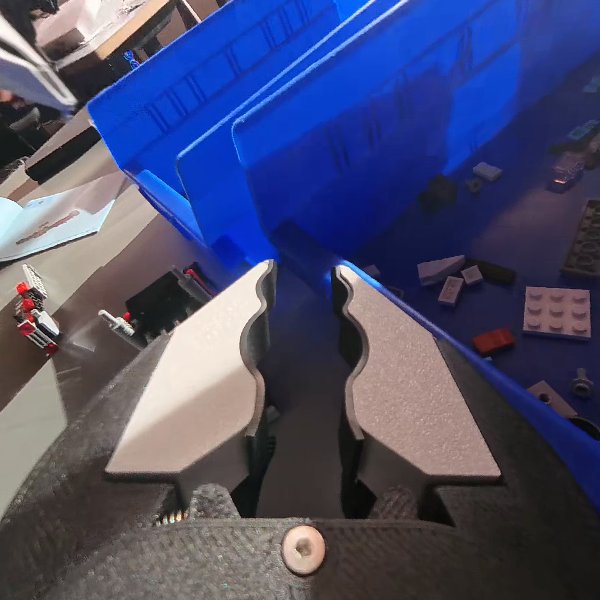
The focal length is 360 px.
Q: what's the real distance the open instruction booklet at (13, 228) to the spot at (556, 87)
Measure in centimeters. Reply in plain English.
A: About 61.5 cm.
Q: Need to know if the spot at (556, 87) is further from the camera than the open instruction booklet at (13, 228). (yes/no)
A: No.
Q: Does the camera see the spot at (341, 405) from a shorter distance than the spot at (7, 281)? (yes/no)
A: Yes.
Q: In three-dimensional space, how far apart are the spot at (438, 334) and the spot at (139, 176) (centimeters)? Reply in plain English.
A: Estimated: 28.6 cm.
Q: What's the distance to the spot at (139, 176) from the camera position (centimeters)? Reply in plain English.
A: 31.0 cm.
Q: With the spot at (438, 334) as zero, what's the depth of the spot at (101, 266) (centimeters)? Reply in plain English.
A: The gap is 22.7 cm.
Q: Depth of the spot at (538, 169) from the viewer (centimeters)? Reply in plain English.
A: 21.4 cm, roughly.
